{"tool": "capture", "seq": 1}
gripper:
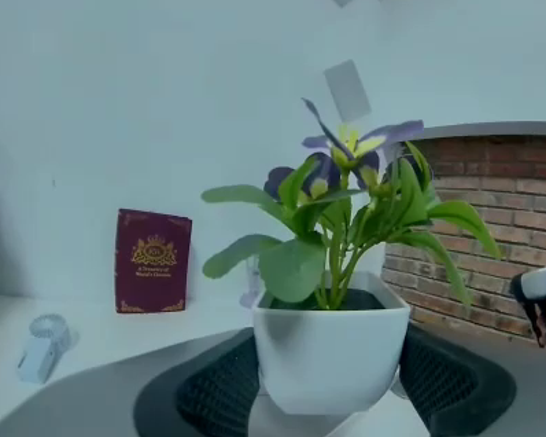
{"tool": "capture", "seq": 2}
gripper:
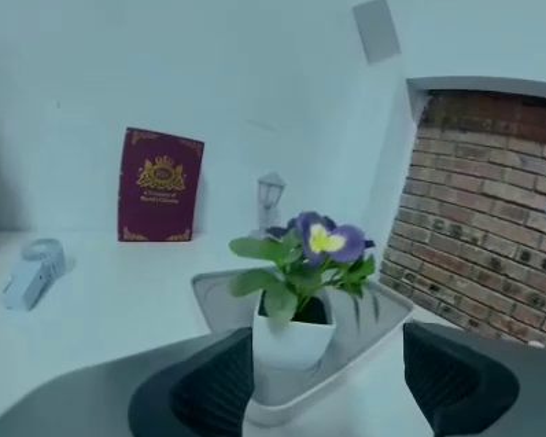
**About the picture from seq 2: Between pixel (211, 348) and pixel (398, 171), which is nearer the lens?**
It looks like pixel (211, 348) is nearer.

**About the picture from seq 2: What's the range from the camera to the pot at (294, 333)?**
6.5in or so.

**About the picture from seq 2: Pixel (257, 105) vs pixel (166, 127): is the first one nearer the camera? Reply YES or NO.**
NO

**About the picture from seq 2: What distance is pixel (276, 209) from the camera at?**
Approximately 25.1in.

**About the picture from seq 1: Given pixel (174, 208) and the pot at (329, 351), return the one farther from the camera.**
Pixel (174, 208) is further.

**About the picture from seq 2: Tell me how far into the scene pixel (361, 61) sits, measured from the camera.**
Close to 24.4in.

